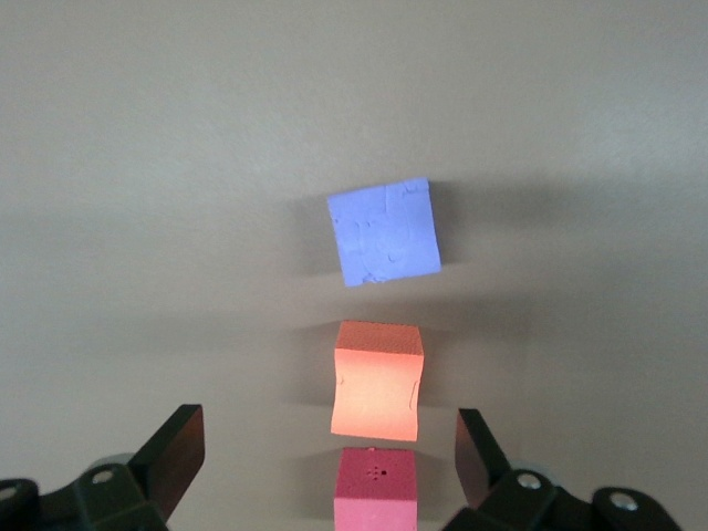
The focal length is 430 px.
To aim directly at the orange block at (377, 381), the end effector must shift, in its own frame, down.
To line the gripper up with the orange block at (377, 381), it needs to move 2.4 centimetres right.
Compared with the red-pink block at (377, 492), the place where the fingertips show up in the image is higher.
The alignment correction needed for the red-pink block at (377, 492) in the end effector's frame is 2.5 centimetres right and 11.2 centimetres down.
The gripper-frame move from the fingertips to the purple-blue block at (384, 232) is 2.7 centimetres right, 7.6 centimetres up and 10.5 centimetres forward.
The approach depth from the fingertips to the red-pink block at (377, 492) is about 13.7 centimetres.
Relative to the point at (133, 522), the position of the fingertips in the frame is higher.
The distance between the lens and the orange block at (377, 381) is 28.6 centimetres.
